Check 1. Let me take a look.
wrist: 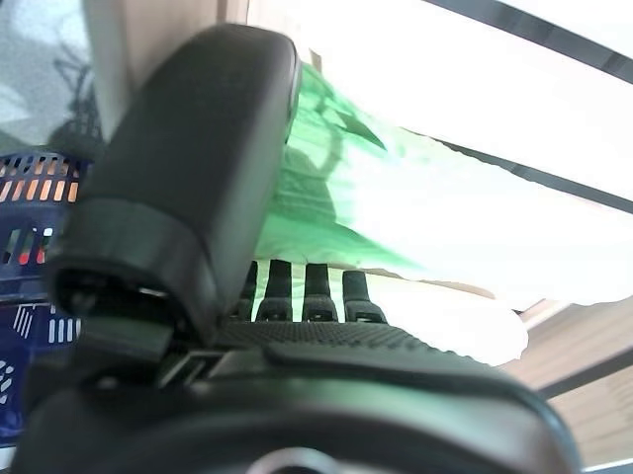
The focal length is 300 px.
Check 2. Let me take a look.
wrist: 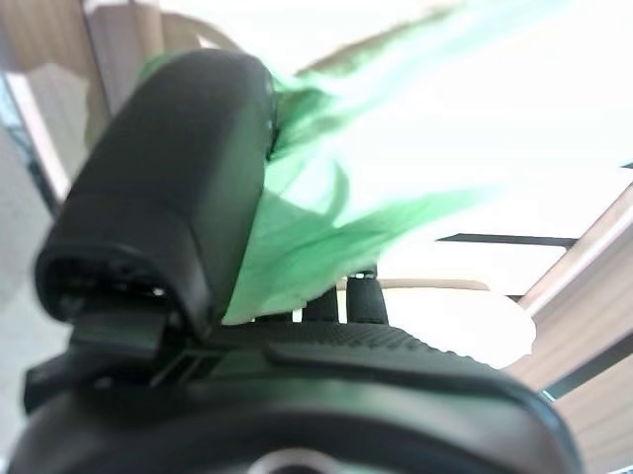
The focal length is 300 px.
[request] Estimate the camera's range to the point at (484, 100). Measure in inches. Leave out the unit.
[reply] 5.9
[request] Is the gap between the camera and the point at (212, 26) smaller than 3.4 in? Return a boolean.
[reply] false
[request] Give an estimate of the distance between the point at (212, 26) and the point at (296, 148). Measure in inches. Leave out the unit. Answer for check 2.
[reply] 2.5
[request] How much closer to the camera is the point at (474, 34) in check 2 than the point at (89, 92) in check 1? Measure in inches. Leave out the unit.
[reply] 12.7
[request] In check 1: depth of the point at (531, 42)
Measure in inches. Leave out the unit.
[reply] 5.9
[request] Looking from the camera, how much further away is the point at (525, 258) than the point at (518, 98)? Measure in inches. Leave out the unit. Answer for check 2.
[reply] 3.8
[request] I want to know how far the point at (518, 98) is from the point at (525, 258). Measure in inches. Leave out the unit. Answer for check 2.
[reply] 6.0
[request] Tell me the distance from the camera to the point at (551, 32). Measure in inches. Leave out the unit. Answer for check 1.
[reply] 5.8
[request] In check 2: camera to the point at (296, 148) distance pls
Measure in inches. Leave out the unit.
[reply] 5.6
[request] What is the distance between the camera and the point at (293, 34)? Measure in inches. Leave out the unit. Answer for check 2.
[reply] 5.2
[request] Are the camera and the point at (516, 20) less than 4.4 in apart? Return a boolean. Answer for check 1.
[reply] false
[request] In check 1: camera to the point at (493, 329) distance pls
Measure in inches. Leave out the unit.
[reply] 10.2
